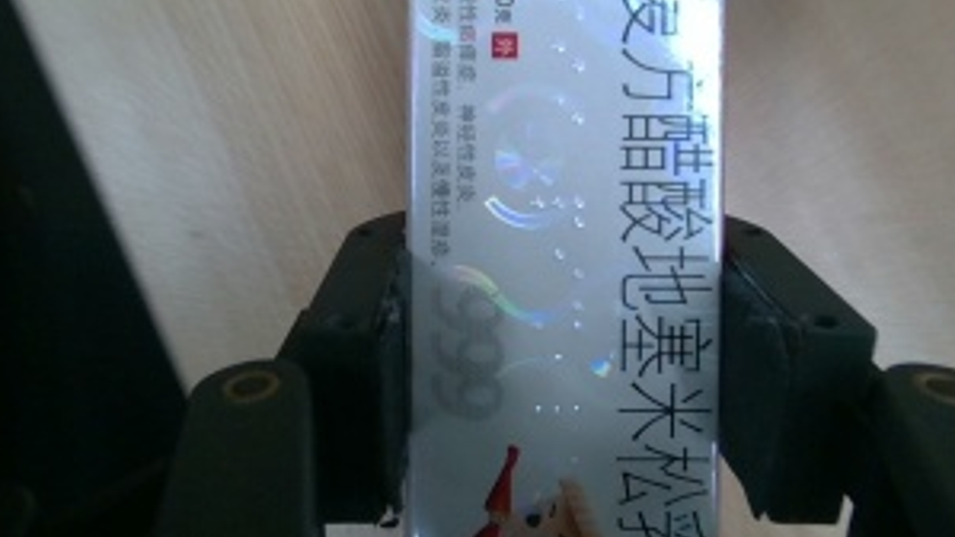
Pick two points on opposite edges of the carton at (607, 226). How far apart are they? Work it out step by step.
Physical size ≈ 3.8 cm
Edge pixels: (406, 225), (719, 228)
Size in the image = sqrt((719 - 406)^2 + (228 - 225)^2) = 313 px
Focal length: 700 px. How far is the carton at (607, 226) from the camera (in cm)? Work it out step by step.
Distance from the camera = focal length * physical size / size in the image = 700 * 3.8 / 313 = 8.5 cm
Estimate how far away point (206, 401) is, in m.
0.07
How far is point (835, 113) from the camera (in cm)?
13.0
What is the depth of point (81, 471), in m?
0.12
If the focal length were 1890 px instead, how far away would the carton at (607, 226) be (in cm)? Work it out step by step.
Distance from the camera = focal length * physical size / size in the image = 1890 * 3.8 / 313 = 22.9 cm
